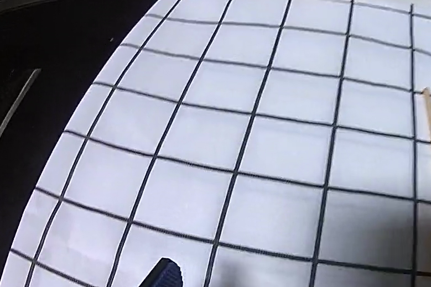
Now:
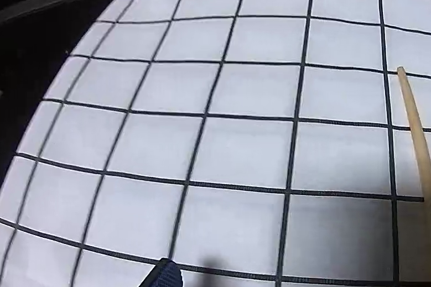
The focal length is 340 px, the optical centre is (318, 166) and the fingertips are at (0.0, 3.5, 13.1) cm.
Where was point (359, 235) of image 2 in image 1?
[384, 229]
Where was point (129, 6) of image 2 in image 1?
[177, 4]
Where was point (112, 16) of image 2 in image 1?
[161, 12]
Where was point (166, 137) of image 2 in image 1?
[216, 130]
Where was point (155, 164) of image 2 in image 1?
[205, 153]
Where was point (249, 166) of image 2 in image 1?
[292, 163]
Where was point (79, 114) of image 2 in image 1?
[130, 100]
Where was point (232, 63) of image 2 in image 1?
[278, 70]
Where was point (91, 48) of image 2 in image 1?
[141, 40]
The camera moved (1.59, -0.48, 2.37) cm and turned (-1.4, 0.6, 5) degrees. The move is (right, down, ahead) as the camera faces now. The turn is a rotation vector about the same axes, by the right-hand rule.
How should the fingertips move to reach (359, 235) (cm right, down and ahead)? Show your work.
In image 1: (384, 229)
Lens distortion: small
Corrected for the turn = (384, 229) rotated by (1.4, -0.6, -5) degrees = (385, 215)
Parallax in x = 385 - 359 = 26 px
Pixels from centre = 385 - 318 = 67 px
Depth = (focal length * move right - pixels from centre * move ahead) / parallax = (340 * 1.59 - 67 * 2.37) / 26 = (540.6 - 158.79) / 26 = 381.81 / 26 = 14.7 cm
Right of the camera = (x - centre x) * depth / focal length = (359 - 318) * 14.7 / 340 = 1.8 cm
Down from the camera = (y - centre y) * depth / focal length = (235 - 166) * 14.7 / 340 = 3.0 cm
Offset = (right, down, depth) - fingertips = (1.8, 3.0, 14.7) - (0.0, 3.5, 13.1) = (1.8, -0.5, 1.6) cm
Between the fingers? no
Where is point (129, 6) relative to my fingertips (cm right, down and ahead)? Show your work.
In image 1: (177, 4)
Lens distortion: too large to triangulate
Depth: about 21.0 cm
Right of the camera: about -14.5 cm
Down from the camera: about -12.3 cm
Offset = (right, down, depth) - fingertips = (-14.5, -12.3, 21.0) - (0.0, 3.5, 13.1) = (-14.5, -15.8, 7.9) cm
Between the fingers? no
